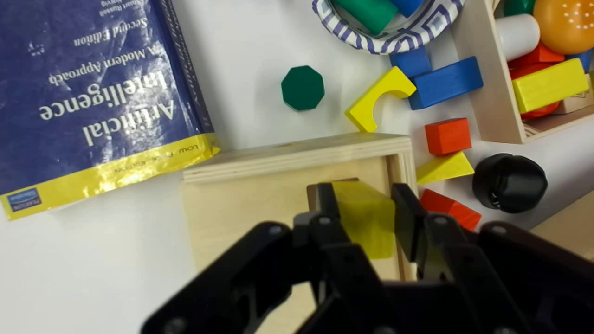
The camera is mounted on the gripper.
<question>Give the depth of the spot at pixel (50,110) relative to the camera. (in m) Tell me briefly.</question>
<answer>About 0.291 m.</answer>
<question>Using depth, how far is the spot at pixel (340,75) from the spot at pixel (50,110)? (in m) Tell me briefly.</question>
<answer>I'd say 0.263 m.</answer>
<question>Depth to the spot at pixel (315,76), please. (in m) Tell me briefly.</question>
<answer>It's roughly 0.301 m from the lens.</answer>
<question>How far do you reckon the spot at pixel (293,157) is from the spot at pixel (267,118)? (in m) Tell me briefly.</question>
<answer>approx 0.154 m</answer>
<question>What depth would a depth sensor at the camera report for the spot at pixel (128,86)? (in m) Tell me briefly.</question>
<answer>The spot at pixel (128,86) sits about 0.292 m away.</answer>
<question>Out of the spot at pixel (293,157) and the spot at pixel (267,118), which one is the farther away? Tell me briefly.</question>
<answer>My answer is the spot at pixel (267,118).</answer>
